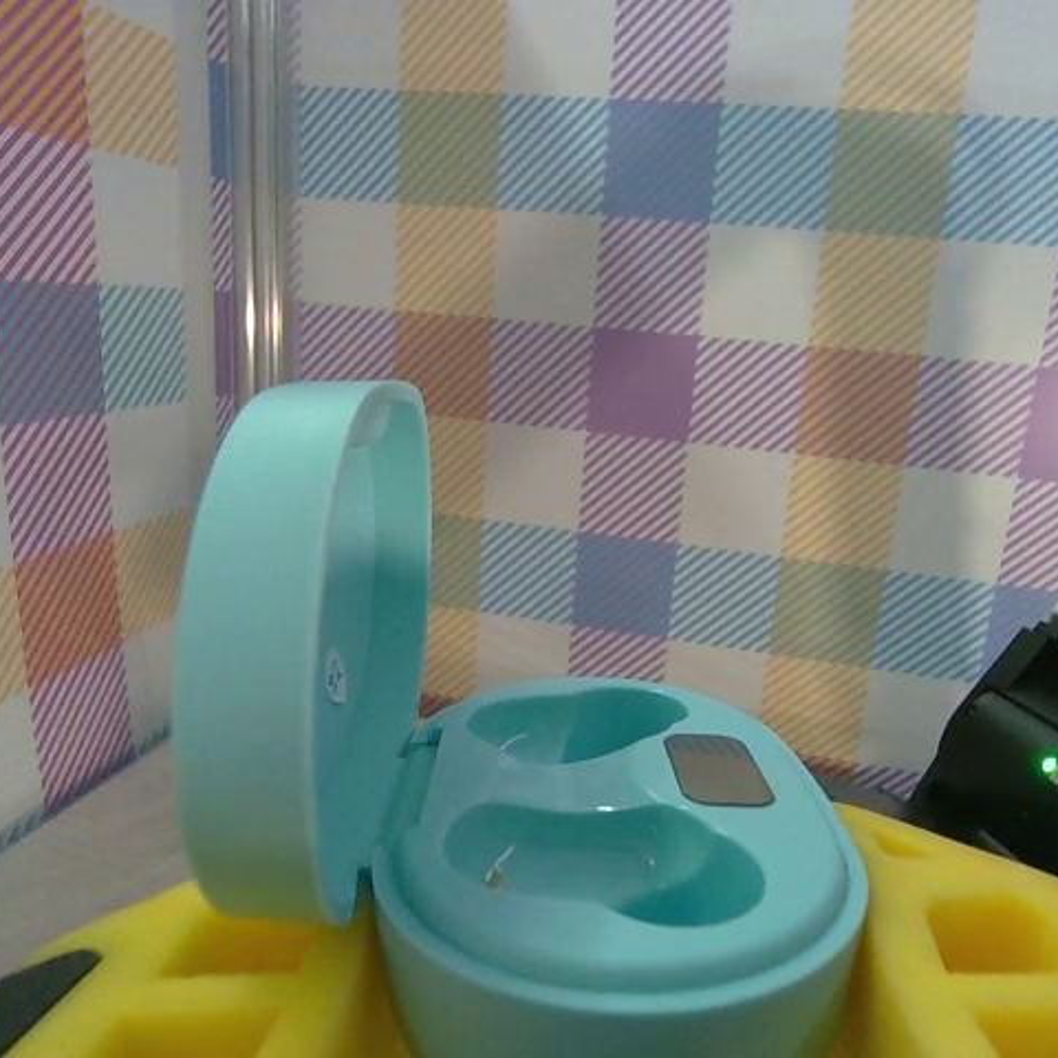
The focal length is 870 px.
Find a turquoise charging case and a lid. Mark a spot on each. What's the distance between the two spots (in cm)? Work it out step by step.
Turquoise charging case: pixel (580, 937), depth ≈ 6.6 cm
Lid: pixel (305, 596), depth ≈ 6.3 cm
Difference in the image plane ≈ 3.3 cm
Depth difference = 6.6 − 6.3 = 0.3 cm
Total distance = √(difference in the image plane² + depth difference²) = √(3.3² + 0.3²) = 3.3 cm
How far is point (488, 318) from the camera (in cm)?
73.7
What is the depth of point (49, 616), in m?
0.583
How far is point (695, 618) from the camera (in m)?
0.763
